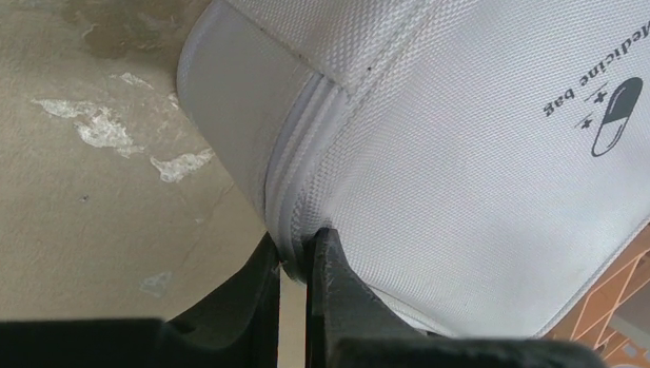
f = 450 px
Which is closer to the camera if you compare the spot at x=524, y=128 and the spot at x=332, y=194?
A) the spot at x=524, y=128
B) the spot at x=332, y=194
B
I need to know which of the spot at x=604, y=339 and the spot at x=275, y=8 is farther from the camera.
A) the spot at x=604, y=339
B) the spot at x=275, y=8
A
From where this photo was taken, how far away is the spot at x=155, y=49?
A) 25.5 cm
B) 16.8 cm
B
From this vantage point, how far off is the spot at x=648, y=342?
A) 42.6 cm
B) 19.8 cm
A
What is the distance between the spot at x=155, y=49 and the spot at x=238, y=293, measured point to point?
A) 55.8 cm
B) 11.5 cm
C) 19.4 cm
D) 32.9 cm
B
